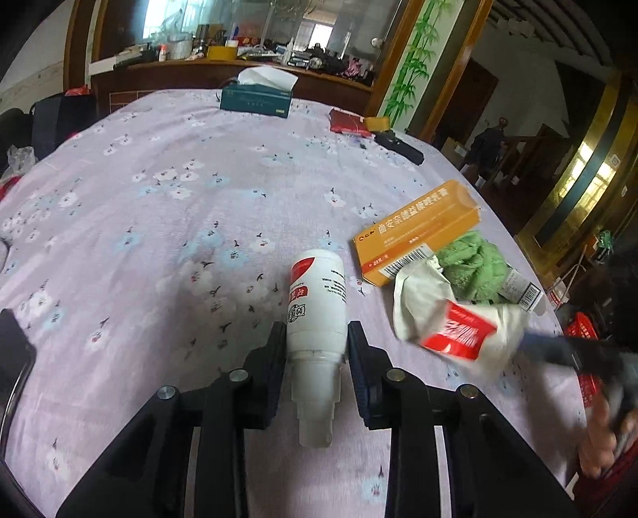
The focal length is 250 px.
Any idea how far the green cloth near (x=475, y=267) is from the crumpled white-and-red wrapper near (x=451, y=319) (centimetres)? Approximately 6.1 cm.
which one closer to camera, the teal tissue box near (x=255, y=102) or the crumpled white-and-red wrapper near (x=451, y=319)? It looks like the crumpled white-and-red wrapper is nearer.
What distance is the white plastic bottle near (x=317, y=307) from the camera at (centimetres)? Around 11.1 cm.
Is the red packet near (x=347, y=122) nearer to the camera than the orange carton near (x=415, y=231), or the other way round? The orange carton sits closer.
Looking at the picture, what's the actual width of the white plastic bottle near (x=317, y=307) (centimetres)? 2.6 cm, roughly.
